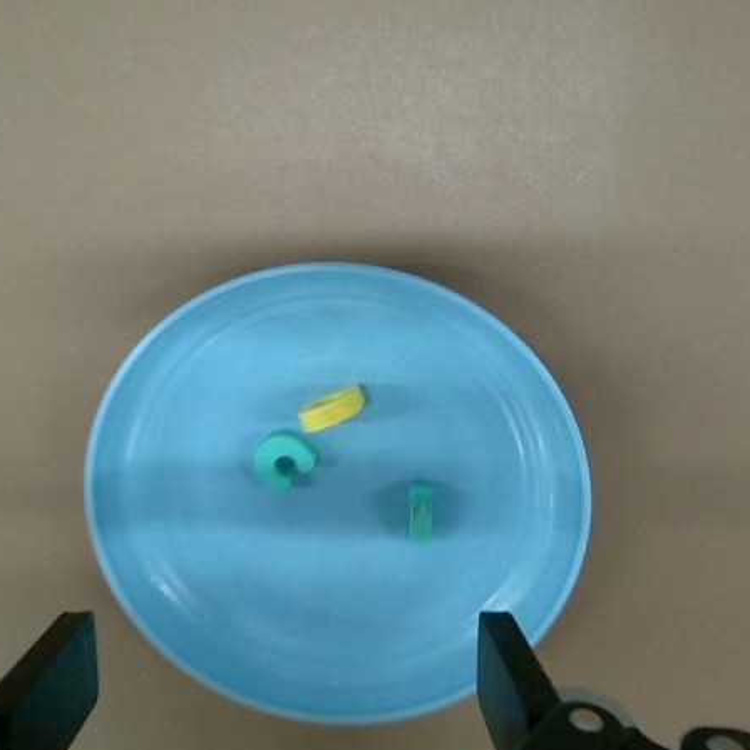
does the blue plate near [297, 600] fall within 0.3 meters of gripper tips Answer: yes
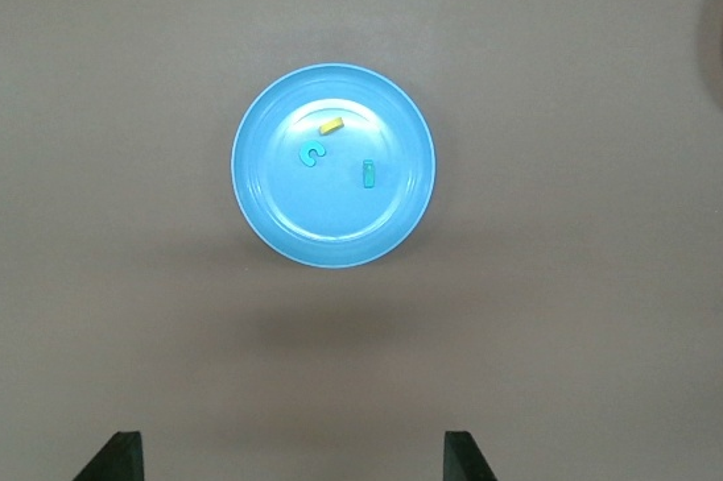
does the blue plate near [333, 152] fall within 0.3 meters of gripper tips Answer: no
